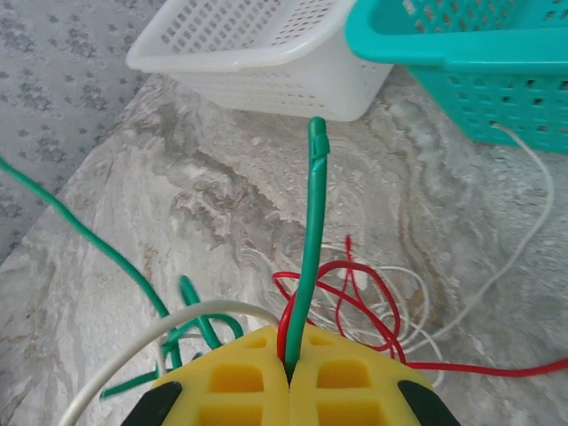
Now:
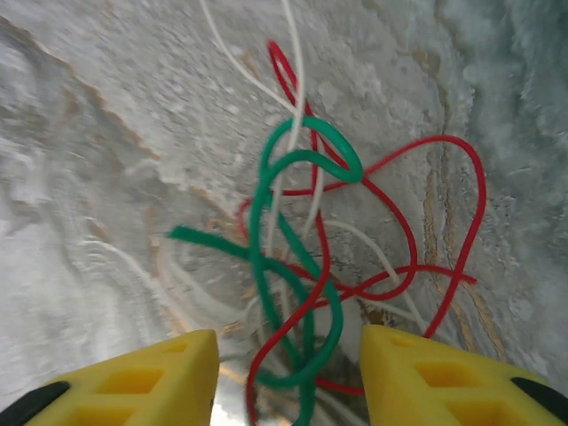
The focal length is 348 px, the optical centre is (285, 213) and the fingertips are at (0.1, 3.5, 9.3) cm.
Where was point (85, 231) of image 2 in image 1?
[244, 244]
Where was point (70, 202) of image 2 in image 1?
[239, 233]
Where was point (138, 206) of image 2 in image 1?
[269, 231]
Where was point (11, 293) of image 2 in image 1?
[208, 274]
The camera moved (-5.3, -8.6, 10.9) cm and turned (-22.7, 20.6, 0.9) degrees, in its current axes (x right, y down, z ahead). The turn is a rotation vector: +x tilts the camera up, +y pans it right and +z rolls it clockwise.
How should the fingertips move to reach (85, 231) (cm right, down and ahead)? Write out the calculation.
Same point in image 1: (244, 244)
Lens distortion: small
Without the rotation = (244, 244) rotated by (22.7, -20.6, -0.9) degrees = (97, 98)
Shift in y = 98 - 231 = -133 px
Pixels from centre = 98 - 213 = -115 px
Depth = (focal length · move down - pixels from centre · move ahead) / shift = (348 · (-8.6) - (-115) · 10.9) / (-133) = (-2992.8 - (-1253.5)) / (-133) = -1739.3 / (-133) = 13.1 cm
Right of the camera = (x - centre x) · depth / focal length = (85 - 285) · 13.1 / 348 = -7.5 cm
Down from the camera = (y - centre y) · depth / focal length = (231 - 213) · 13.1 / 348 = 0.7 cm
From the fingertips = (right, down, depth) - fingertips = (-7.5, 0.7, 13.1) - (0.1, 3.5, 9.3) = (-7.6, -2.8, 3.8) cm
Is that point where the fingertips would close? no
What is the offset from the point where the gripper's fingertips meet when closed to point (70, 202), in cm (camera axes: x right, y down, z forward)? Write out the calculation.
Same point in image 1: (239, 233)
Lens distortion: small
Without the rotation = (239, 233) rotated by (22.7, -20.6, -0.9) degrees = (89, 84)
Shift in y = 84 - 202 = -118 px
Pixels from centre = 84 - 213 = -129 px
Depth = (focal length · move down - pixels from centre · move ahead) / shift = (348 · (-8.6) - (-129) · 10.9) / (-118) = (-2992.8 - (-1406.1)) / (-118) = -1586.7 / (-118) = 13.4 cm
Right of the camera = (x - centre x) · depth / focal length = (70 - 285) · 13.4 / 348 = -8.3 cm
Down from the camera = (y - centre y) · depth / focal length = (202 - 213) · 13.4 / 348 = -0.4 cm
From the fingertips = (right, down, depth) - fingertips = (-8.3, -0.4, 13.4) - (0.1, 3.5, 9.3) = (-8.4, -3.9, 4.1) cm
Is that point where the fingertips would close? no
